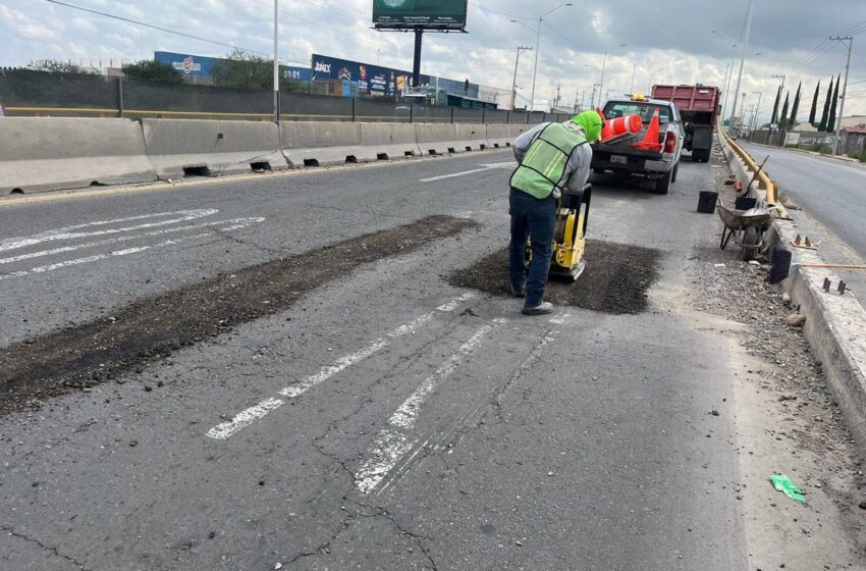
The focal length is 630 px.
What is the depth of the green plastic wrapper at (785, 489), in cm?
314.9
